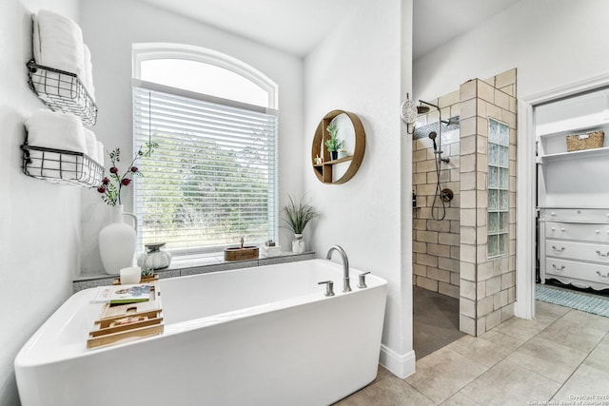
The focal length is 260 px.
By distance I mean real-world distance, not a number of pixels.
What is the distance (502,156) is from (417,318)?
5.84 ft

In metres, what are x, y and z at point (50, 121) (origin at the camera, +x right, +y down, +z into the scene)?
(-1.07, -0.35, 1.09)

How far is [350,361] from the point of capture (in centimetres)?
154

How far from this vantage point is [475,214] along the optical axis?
2.21 metres

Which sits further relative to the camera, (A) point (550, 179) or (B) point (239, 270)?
(A) point (550, 179)

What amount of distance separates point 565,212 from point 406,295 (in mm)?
3085

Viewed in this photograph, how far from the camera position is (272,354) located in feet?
4.17

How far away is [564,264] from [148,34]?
17.2 feet

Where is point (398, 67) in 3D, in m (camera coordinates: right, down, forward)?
(0.64, -0.92, 1.75)

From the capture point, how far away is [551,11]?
7.53 feet

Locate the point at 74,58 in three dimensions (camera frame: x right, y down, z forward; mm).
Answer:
(-1055, -664, 1185)

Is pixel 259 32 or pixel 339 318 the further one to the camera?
pixel 259 32

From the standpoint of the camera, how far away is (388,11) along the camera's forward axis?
5.98 ft

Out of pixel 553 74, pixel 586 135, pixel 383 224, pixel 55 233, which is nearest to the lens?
pixel 55 233

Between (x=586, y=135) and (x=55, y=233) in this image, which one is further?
(x=586, y=135)

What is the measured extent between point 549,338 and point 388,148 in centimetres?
208

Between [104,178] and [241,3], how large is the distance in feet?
5.84

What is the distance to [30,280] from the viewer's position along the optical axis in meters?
1.11

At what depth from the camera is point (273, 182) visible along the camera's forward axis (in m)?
2.80

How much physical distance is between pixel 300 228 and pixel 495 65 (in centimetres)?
265

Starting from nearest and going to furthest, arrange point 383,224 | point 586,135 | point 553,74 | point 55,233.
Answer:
point 55,233
point 383,224
point 553,74
point 586,135

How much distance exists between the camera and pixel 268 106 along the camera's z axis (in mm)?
2830

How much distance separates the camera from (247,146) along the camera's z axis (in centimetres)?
264
